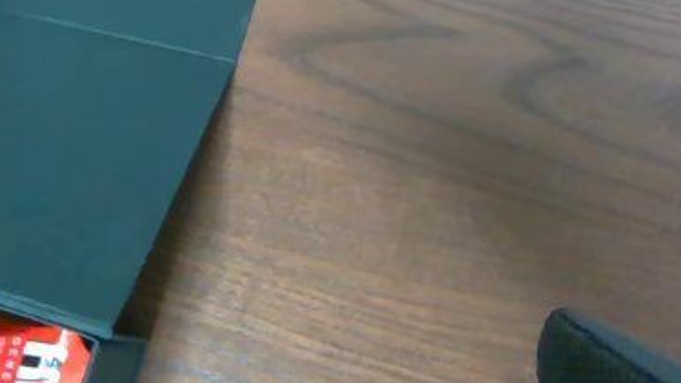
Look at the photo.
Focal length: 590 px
(1) Find the depth of pixel (531, 267). Measure in meters. A rough figure will do. Leave out the unit.
Solution: 0.34
(2) Estimate depth: pixel (66, 175). Measure in meters. A rough figure will do. Leave out the unit.
Solution: 0.28
(3) From where this photo was taken, how far away is pixel (218, 39) (meters)? A rough figure will do. Leave out the unit.
Solution: 0.35
(4) How far is pixel (511, 265) from where the picture was taken (meters)? A rough figure will do. Leave out the unit.
Solution: 0.34
(5) For this image, determine the depth of pixel (82, 343). Measure in meters. A rough figure will do. Leave out the unit.
Solution: 0.25
(6) Could you estimate how far pixel (594, 274) is from the camera (meters)? A rough figure will do. Leave out the unit.
Solution: 0.34
(7) Along the viewing direction, how far away is pixel (672, 284) (meters)? A rough figure will do. Leave out the unit.
Solution: 0.34
(8) what is distance between pixel (531, 267) and pixel (672, 284)
Measure in meters. A rough figure will do. Leave out the unit.
Solution: 0.07
